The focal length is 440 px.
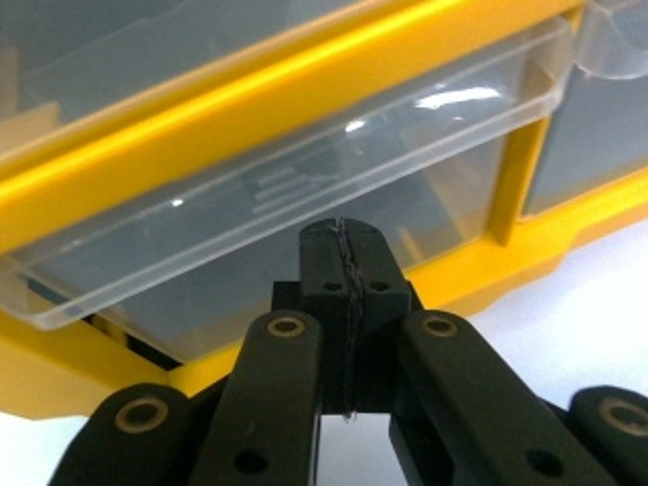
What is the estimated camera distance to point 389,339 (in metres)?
0.08

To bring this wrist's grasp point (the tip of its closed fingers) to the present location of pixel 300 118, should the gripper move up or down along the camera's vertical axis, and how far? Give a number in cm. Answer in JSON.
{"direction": "up", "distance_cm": 2.8}

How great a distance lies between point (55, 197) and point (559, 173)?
128mm

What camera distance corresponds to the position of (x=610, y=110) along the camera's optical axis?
0.11 metres

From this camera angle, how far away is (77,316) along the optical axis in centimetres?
8.6

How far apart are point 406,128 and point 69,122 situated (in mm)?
55

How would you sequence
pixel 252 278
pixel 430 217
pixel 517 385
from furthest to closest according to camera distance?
pixel 430 217 → pixel 252 278 → pixel 517 385

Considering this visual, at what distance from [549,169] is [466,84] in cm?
6.0

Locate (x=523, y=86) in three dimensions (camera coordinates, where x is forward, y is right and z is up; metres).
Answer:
(0.084, 0.037, 0.029)

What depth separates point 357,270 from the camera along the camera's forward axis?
8.7 centimetres

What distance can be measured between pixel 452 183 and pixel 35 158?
0.309 ft

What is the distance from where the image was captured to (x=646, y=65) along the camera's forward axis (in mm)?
86

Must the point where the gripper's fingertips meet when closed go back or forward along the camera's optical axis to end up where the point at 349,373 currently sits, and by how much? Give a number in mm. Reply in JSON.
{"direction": "back", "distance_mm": 32}

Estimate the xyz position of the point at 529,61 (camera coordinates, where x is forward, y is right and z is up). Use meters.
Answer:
(0.081, 0.037, 0.032)

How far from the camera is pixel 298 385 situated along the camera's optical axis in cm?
6.0

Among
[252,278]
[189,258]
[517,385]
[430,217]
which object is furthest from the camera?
[430,217]

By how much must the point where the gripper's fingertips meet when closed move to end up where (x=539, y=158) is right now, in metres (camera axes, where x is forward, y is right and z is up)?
(0.006, 0.055, 0.030)

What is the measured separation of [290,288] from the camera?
0.09 m

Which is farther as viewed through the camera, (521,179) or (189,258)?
(521,179)

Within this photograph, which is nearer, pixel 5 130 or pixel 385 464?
pixel 5 130

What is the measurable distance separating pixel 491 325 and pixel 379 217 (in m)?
0.08

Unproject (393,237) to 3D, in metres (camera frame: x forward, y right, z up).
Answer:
(0.129, 0.020, 0.001)

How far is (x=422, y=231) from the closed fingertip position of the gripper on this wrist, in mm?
33

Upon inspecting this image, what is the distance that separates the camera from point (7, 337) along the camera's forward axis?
0.08 m

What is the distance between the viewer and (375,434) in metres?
0.15

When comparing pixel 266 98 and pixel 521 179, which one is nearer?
pixel 266 98
